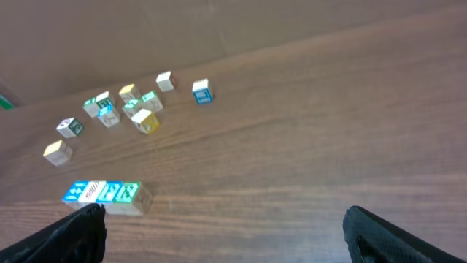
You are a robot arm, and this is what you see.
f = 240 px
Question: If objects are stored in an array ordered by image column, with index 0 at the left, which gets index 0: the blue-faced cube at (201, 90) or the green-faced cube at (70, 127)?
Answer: the green-faced cube

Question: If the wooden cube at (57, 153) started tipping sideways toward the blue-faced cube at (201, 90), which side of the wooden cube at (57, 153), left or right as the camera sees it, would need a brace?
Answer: right

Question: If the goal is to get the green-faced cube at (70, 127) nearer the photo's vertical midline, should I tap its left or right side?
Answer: left

